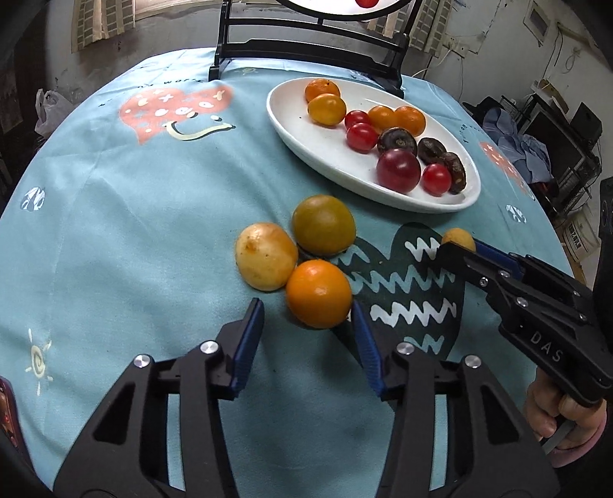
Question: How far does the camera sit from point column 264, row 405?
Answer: 4.0in

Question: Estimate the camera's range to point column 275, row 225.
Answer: 5.2in

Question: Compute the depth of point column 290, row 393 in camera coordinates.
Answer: 4.2in

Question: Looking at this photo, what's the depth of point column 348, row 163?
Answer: 8.2in

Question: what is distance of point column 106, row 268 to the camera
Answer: 4.5in

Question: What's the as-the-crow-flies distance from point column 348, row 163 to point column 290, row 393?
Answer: 7.5in

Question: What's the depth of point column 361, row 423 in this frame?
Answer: 4.0in

